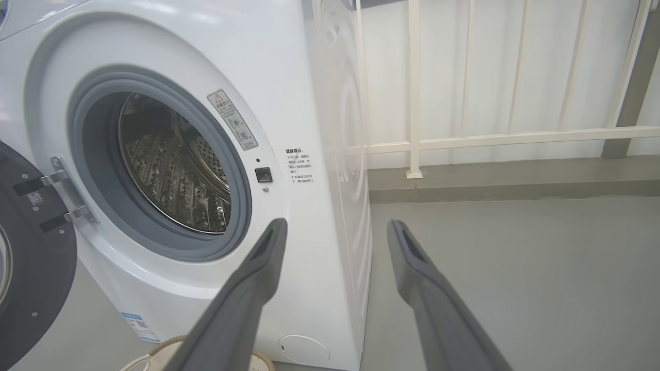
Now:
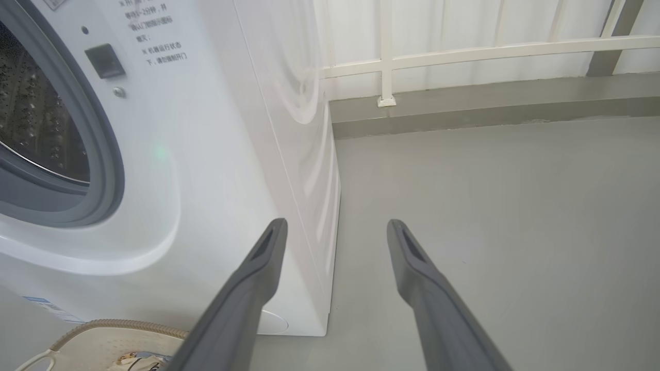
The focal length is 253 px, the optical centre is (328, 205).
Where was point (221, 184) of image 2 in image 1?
[311, 243]
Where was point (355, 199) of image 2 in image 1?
[386, 257]
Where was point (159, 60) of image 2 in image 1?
[298, 181]
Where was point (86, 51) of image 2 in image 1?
[255, 169]
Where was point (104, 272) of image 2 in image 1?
[204, 297]
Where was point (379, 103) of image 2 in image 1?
[408, 175]
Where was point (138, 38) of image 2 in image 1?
[291, 171]
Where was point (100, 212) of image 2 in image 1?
[221, 253]
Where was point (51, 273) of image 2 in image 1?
[162, 294]
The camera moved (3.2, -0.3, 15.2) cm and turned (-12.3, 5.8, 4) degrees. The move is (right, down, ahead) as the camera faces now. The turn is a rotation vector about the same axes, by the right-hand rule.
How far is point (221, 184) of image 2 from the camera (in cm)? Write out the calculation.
In image 1: (311, 243)
Lens distortion: small
Without the rotation = (311, 243) rotated by (12.3, -5.8, -4) degrees = (286, 190)
Parallax in x = 286 - 221 = 65 px
Pixels from centre = 286 - 328 = -42 px
Depth = (focal length * move right - pixels from centre * move ahead) / parallax = (253 * 3.2 - (-42) * 15.2) / 65 = (809.6 - (-638.4)) / 65 = 1448 / 65 = 22.3 cm
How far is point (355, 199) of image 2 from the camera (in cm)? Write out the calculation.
In image 1: (386, 257)
Lens distortion: small
Without the rotation = (386, 257) rotated by (12.3, -5.8, -4) degrees = (360, 198)
Parallax in x = 360 - 355 = 5 px, too small to triangulate
Depth by eye ~ 74.8 cm
